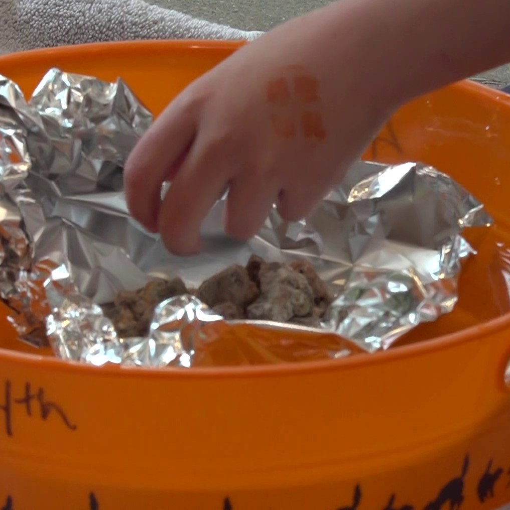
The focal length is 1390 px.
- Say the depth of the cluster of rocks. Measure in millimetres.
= 614
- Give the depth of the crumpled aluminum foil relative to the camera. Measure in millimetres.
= 667
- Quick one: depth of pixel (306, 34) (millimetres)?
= 508
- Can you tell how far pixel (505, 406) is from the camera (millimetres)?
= 513
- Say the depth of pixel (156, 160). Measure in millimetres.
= 518
